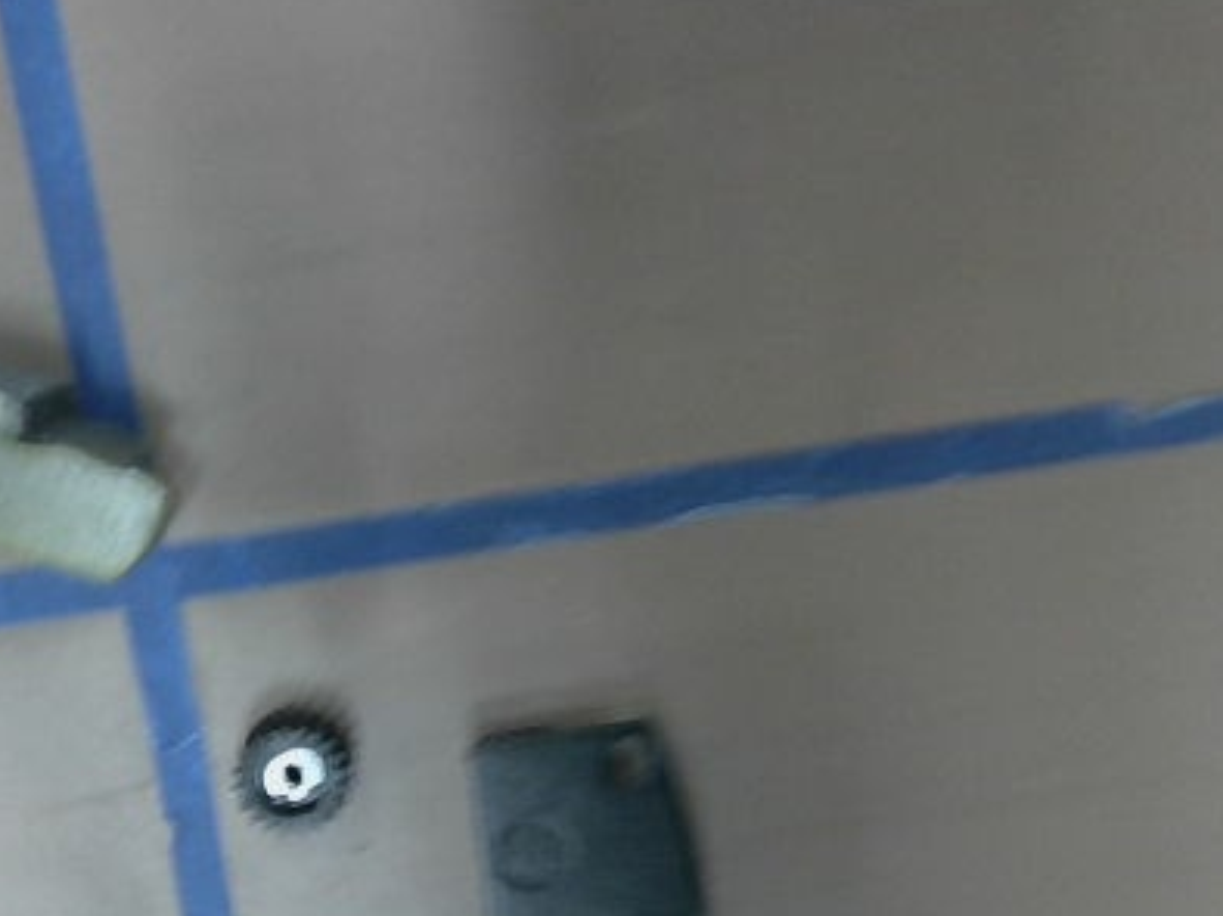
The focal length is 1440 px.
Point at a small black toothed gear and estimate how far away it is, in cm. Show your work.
Pixel: (296, 768)
Endpoints: (282, 823), (311, 709)
Span in pixels = √((311 − 282)² + (823 − 709)²) = 118 px
Real span ≈ 2.6 cm
Depth = focal length × real span ÷ span in pixels = 1440 × 2.6 ÷ 118 = 31.7 cm
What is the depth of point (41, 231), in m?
0.272
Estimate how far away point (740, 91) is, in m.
0.270
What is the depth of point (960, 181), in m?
0.274
